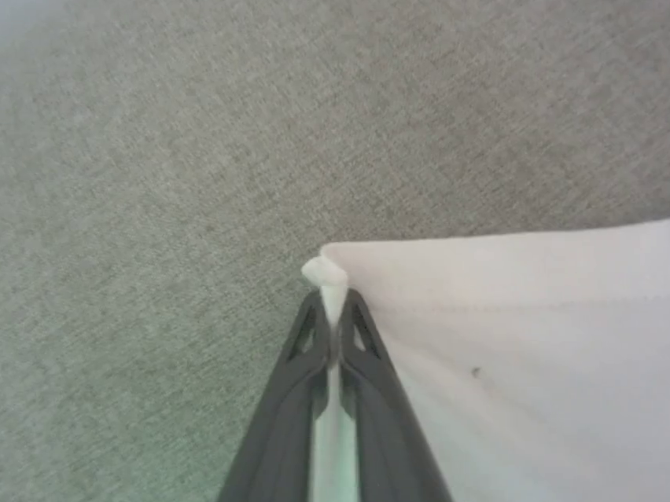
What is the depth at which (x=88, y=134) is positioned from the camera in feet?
0.423

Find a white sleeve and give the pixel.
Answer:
(594, 326)

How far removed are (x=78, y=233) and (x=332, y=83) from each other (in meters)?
0.092

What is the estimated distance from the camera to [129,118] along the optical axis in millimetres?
128

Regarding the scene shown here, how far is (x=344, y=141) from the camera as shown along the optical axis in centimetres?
11.6

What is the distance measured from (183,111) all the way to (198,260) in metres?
0.050

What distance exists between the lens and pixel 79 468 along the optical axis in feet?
0.363

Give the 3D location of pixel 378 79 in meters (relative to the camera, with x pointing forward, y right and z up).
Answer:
(0.118, 0.013, 0.053)

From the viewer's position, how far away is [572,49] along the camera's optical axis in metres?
0.113

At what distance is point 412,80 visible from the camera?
4.61 inches

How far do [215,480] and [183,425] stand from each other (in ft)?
0.056

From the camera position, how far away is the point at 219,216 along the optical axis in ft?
0.385

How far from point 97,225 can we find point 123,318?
0.031 metres

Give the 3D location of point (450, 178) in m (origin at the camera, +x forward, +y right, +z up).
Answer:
(0.111, 0.033, 0.021)

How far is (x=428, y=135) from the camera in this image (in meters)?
0.114
